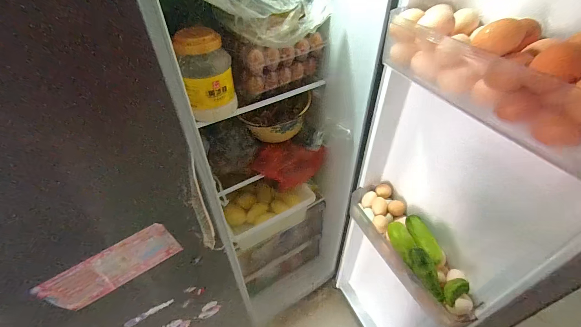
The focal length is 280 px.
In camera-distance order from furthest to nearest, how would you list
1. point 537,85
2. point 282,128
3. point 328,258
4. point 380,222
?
point 328,258 → point 282,128 → point 380,222 → point 537,85

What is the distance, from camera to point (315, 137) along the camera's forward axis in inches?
35.32

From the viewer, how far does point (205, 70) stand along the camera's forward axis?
59.1 cm

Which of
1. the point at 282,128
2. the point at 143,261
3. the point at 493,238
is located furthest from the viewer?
the point at 282,128

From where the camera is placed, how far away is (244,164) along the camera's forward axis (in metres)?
0.88

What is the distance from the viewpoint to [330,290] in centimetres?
133.9

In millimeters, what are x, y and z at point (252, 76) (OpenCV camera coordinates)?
(-95, -217, 688)

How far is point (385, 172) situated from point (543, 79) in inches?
19.06

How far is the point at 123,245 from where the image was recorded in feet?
1.39

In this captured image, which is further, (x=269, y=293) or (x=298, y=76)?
(x=269, y=293)

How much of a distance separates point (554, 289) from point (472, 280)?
0.17 m

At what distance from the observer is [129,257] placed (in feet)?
1.46

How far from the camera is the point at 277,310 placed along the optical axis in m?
1.26

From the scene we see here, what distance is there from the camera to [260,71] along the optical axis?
688 millimetres

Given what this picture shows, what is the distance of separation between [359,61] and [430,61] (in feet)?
0.88

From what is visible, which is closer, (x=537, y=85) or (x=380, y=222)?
(x=537, y=85)

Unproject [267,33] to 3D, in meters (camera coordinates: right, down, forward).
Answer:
(-0.050, -0.275, 0.587)

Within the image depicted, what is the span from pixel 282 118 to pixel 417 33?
0.52 m

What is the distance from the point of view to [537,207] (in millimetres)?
474

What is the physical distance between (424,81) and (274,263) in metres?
1.01

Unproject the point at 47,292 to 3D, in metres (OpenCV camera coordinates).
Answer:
(-0.345, 0.183, 0.394)

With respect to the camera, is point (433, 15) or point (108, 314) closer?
point (433, 15)

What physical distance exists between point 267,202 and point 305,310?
0.61 metres
